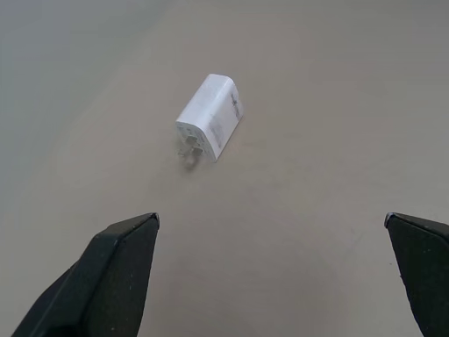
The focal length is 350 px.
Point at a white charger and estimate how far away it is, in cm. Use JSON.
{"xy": [208, 121], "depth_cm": 21.6}
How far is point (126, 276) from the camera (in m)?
0.077
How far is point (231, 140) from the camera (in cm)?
24.6
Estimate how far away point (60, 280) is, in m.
0.065
